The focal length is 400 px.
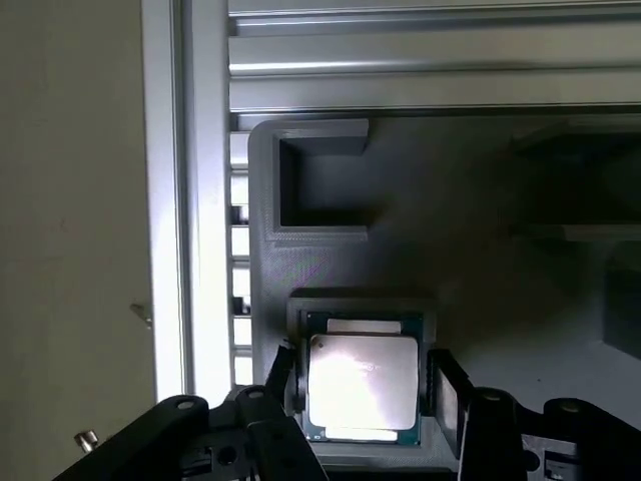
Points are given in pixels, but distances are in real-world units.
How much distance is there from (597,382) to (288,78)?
178 millimetres

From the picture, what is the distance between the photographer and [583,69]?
0.513 feet

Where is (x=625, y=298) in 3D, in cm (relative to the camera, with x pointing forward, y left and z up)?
(14.4, -11.2, -2.0)

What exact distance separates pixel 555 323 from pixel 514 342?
0.058 feet

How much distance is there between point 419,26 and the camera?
0.521ft

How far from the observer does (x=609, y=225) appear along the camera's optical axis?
12.5 cm

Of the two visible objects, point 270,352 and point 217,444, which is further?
point 270,352

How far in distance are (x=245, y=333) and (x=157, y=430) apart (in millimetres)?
86

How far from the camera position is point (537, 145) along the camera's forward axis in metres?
0.14

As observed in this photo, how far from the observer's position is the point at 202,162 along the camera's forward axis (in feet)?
0.55

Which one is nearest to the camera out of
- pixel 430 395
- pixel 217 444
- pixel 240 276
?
pixel 217 444

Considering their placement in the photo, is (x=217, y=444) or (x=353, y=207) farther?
(x=353, y=207)

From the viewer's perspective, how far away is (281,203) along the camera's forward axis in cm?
12.8

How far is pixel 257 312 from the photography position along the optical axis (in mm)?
164

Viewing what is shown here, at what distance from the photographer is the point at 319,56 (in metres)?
0.16

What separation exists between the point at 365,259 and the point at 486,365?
0.217 feet

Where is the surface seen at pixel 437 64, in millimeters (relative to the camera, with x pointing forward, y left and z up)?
(159, -48, 73)

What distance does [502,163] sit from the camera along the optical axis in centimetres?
15.4

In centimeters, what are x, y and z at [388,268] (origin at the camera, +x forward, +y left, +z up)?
(15.9, -2.7, -0.9)

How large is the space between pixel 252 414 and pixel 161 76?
5.55 inches

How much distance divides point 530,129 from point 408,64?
0.06 metres

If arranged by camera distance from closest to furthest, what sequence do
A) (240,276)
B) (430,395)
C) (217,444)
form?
(217,444)
(430,395)
(240,276)

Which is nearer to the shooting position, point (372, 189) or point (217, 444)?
point (217, 444)
